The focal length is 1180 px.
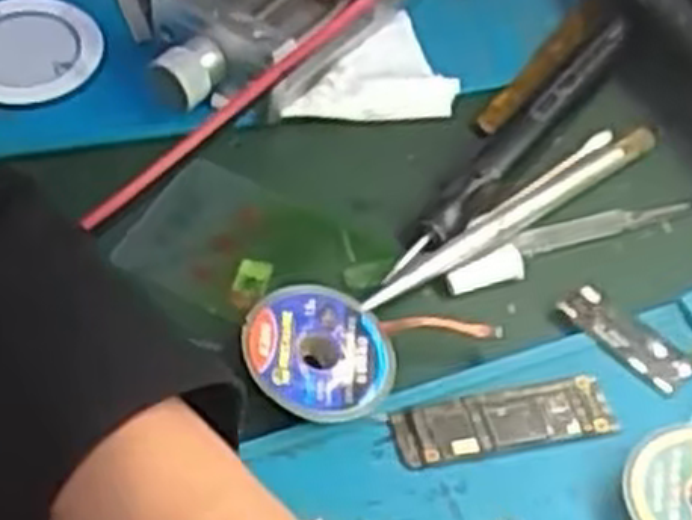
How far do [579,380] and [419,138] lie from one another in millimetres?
109

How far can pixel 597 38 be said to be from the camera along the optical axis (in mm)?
435

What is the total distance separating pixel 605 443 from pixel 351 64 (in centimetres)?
16.6

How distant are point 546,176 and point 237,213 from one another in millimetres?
104

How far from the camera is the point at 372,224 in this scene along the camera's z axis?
400 millimetres

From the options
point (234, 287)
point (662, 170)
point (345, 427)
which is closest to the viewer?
point (345, 427)

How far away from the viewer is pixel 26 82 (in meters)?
0.427

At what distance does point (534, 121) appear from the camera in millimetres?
412

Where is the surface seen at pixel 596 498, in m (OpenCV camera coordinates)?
(0.069, 0.067, 0.341)

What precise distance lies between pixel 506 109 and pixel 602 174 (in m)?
0.040

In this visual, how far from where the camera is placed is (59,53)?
0.435 meters

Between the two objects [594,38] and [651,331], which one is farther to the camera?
[594,38]

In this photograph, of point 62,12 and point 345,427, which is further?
point 62,12

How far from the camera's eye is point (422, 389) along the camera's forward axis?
14.05 inches

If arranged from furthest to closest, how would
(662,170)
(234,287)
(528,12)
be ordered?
1. (528,12)
2. (662,170)
3. (234,287)

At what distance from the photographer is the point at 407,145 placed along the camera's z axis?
0.424m

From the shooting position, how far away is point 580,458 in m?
0.349

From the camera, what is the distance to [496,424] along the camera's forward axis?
35.0cm

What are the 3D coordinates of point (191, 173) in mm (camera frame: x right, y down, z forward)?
(-53, -30, 402)

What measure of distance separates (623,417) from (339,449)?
8.4 cm

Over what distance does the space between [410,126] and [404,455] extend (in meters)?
0.135

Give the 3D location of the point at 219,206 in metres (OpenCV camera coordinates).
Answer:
(-0.043, -0.018, 0.401)

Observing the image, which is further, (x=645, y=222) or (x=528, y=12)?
(x=528, y=12)
